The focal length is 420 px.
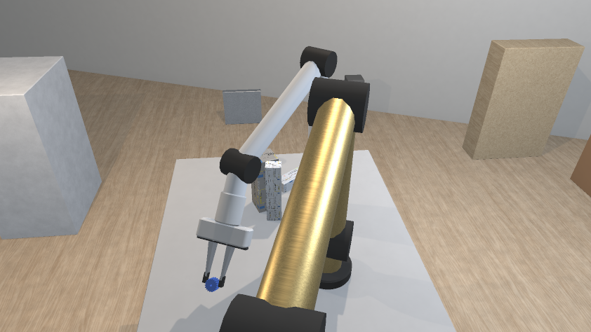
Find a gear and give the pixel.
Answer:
(212,284)

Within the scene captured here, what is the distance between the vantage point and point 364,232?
1.332m

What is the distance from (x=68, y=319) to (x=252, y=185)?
4.586 feet

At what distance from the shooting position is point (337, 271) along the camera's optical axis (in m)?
1.150

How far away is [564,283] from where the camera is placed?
2312mm

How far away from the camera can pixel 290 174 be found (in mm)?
1524

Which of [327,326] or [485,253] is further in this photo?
[485,253]

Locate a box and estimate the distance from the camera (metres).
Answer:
[273,190], 1.302 metres

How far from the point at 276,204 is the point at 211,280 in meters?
0.399

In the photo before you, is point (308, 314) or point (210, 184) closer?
point (308, 314)

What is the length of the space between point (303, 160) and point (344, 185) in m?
0.265

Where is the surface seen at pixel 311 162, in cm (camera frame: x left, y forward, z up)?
(-2.7, 72.5, 0.5)

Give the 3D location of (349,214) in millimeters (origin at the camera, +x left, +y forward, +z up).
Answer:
(-183, 1402, -165)

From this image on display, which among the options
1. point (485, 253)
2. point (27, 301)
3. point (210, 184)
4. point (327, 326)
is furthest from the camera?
point (485, 253)

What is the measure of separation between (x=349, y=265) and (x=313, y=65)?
0.558 m

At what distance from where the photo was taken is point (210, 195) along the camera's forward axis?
4.866 ft

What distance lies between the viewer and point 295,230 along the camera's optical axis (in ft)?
2.030

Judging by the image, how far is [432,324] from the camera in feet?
3.451

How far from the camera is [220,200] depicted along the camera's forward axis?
0.993 meters
